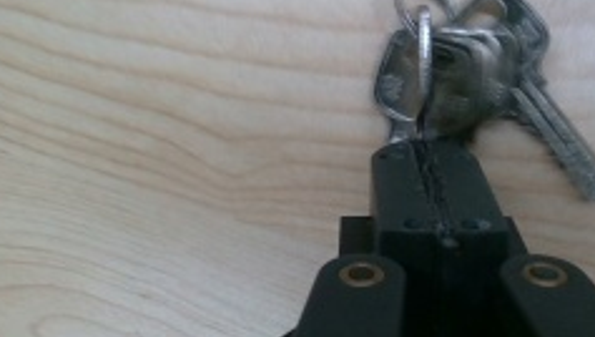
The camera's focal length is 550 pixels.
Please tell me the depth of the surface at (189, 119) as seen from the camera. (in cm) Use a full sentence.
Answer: The distance between the lens and the surface at (189, 119) is 14.1 cm.
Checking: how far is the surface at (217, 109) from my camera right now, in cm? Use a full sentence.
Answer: Relative to the camera, the surface at (217, 109) sits at a depth of 13.9 cm.
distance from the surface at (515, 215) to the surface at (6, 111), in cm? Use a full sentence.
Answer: The estimated distance from the surface at (6, 111) to the surface at (515, 215) is 13.5 cm.
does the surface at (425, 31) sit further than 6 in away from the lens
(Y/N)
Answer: N
